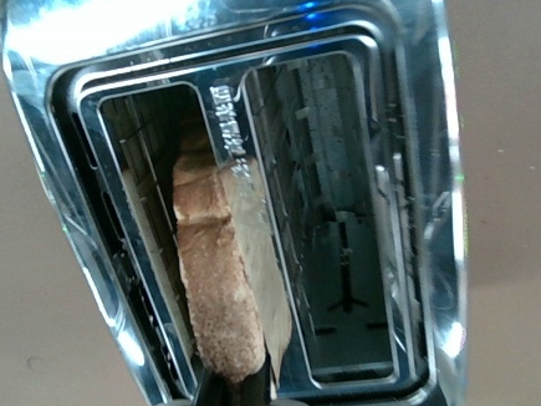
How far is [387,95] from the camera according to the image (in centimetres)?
15.3

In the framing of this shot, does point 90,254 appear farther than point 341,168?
No

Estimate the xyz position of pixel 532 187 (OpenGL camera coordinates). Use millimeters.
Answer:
(194, 11, -355)

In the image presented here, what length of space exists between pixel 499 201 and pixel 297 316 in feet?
0.761

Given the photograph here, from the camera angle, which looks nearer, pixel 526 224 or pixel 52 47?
pixel 52 47

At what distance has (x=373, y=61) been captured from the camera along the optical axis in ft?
0.488

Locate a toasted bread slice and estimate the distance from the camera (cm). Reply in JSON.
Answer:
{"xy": [217, 268], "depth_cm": 13.7}

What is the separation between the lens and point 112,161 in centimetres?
17.5

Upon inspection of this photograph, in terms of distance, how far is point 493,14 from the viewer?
1.003 ft

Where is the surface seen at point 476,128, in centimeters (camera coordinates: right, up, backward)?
(14.6, 5.2, -33.9)

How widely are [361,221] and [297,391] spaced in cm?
13.8

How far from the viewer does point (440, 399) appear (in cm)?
21.0

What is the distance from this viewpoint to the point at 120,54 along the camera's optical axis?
155mm

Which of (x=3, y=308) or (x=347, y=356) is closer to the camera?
(x=347, y=356)

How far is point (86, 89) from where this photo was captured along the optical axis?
16.3 centimetres

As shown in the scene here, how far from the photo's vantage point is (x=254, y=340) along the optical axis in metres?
0.140

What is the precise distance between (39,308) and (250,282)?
381 mm

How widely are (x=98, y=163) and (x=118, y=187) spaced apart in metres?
0.011
